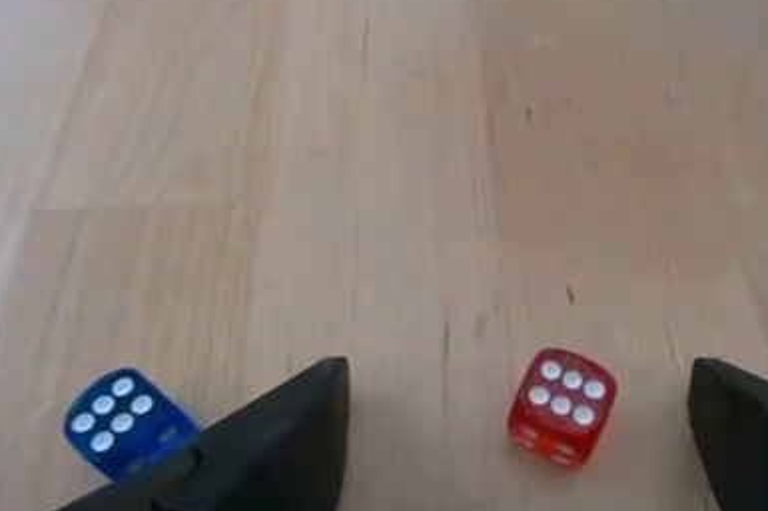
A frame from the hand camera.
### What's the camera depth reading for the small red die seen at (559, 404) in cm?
9

